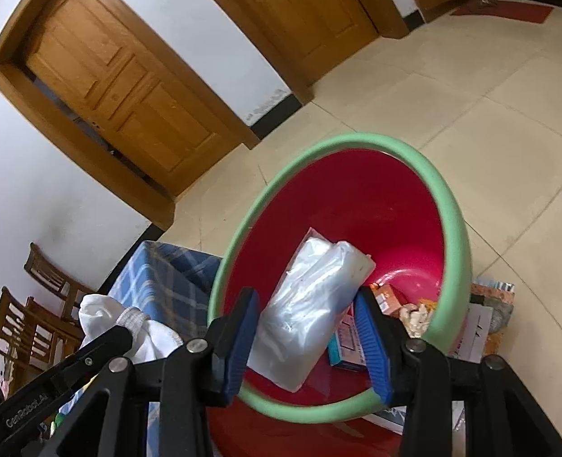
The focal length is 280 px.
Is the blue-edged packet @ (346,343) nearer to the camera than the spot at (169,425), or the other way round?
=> spot at (169,425)
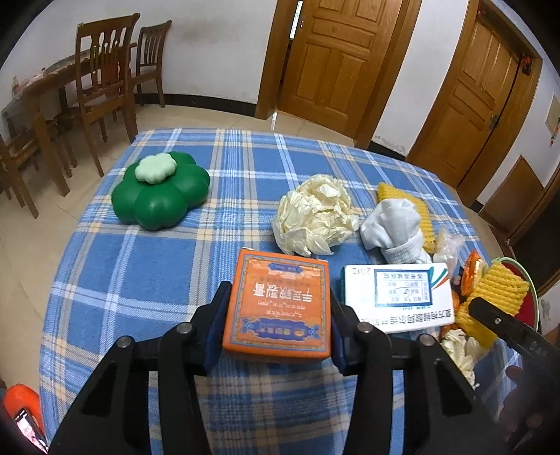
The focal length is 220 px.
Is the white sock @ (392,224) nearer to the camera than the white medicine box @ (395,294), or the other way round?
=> white medicine box
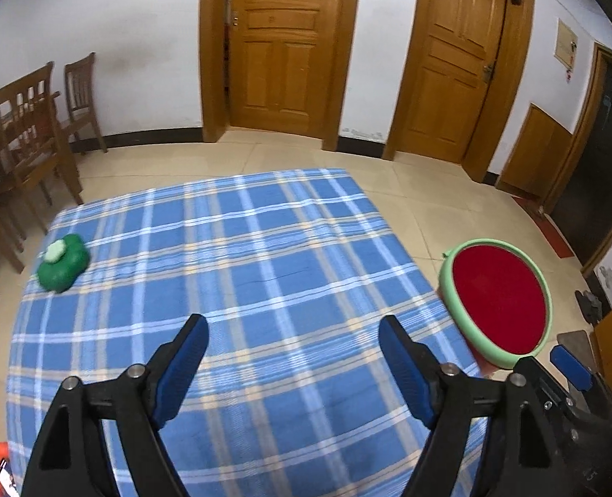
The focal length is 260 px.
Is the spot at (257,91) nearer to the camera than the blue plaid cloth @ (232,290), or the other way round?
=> blue plaid cloth @ (232,290)
